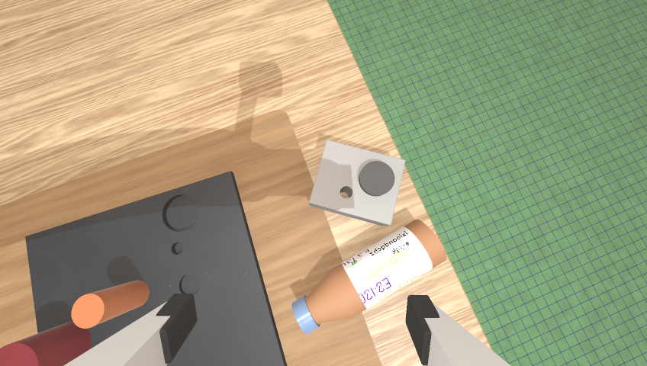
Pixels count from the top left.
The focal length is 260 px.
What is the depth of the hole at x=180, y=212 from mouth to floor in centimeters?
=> 0.7
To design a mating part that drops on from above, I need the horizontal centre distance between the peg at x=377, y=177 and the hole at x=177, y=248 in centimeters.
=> 20.9
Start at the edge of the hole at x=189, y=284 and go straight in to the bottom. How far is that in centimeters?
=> 0.4
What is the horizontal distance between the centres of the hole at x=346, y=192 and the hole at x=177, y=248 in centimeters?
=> 17.9
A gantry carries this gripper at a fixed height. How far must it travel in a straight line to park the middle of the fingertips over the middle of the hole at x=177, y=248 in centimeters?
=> 14.0
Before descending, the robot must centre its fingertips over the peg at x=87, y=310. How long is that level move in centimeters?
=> 17.9
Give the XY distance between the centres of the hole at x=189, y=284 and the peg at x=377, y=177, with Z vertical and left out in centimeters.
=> 20.8
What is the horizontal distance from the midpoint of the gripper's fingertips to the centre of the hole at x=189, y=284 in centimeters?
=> 12.6
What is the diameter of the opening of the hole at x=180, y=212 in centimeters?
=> 3.9
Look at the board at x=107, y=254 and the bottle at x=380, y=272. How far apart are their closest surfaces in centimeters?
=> 2.7
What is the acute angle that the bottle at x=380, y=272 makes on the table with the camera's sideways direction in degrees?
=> 29
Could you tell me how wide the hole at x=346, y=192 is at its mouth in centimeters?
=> 1.2
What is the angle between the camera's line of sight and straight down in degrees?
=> 10
